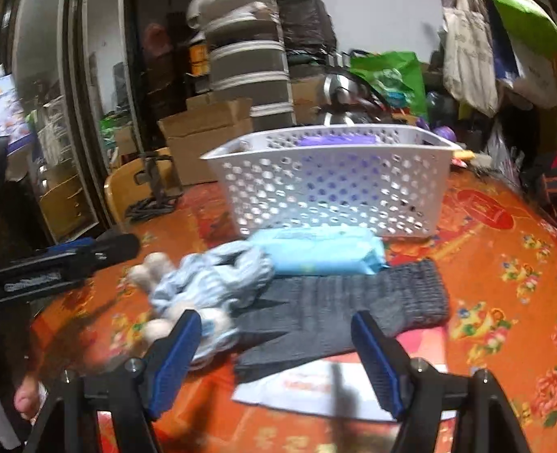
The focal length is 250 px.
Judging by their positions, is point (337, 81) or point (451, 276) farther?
point (337, 81)

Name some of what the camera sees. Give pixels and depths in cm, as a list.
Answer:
- white perforated basket (271, 195): 28.5 cm
- light blue tissue pack (320, 250): 22.3 cm
- grey knit glove (344, 314): 16.7 cm

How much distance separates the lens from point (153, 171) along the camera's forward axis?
463mm

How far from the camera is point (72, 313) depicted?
0.788 ft

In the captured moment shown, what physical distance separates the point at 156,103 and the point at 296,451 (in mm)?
1425

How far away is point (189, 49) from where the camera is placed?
108.0 centimetres

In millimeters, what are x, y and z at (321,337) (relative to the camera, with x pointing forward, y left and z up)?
(154, -29, -74)

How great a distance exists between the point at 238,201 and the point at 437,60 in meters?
1.498

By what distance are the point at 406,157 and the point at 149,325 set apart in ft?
0.866

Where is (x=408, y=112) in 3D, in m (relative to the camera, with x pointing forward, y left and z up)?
(0.963, -0.600, 0.543)

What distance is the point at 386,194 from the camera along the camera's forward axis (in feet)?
0.832

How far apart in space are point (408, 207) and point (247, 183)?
7.32 inches

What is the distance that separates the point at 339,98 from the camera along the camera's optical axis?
0.483 meters

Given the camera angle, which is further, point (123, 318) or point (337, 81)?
point (337, 81)

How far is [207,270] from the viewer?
0.180 m

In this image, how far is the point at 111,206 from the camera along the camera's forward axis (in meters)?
0.513

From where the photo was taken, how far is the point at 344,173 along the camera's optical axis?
24.9 cm
